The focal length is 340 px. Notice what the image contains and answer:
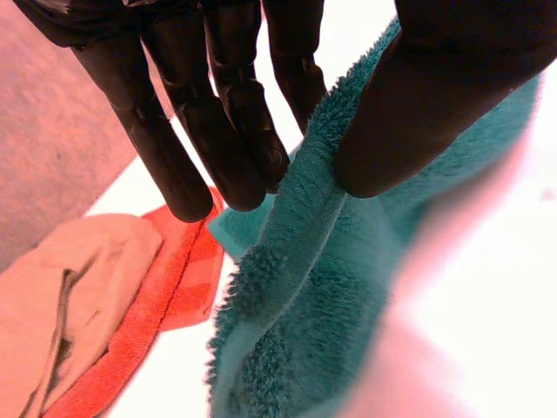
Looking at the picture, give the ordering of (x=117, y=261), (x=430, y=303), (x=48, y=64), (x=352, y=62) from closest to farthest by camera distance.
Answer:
1. (x=430, y=303)
2. (x=117, y=261)
3. (x=352, y=62)
4. (x=48, y=64)

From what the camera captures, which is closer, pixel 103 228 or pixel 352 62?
pixel 103 228

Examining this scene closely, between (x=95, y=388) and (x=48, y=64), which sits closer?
(x=95, y=388)

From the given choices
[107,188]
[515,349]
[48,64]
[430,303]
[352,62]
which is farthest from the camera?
[107,188]

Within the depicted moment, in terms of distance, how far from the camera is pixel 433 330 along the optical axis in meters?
0.215

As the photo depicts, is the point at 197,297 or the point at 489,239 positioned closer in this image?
the point at 489,239

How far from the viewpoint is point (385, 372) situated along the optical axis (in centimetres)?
21.2

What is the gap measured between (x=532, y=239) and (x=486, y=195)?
0.044 meters

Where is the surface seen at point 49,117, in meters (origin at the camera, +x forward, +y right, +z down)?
(0.584, -0.397, -0.162)

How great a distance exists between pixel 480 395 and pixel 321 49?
496mm

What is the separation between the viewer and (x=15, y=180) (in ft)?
1.892

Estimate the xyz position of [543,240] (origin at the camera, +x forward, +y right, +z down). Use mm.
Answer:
(216, 168, 18)

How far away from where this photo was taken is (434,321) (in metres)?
0.218

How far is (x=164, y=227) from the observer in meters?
0.426

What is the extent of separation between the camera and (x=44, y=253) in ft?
1.200

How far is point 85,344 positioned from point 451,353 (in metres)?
0.311

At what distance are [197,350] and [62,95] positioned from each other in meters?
0.527

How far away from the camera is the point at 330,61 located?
49.3 centimetres

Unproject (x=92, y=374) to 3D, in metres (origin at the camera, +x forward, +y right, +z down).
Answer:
(0.310, -0.171, 0.149)

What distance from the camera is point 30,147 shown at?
1.899 feet

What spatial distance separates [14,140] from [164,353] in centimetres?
47.8

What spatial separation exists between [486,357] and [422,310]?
0.043 meters

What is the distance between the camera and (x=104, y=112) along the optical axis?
0.637 metres
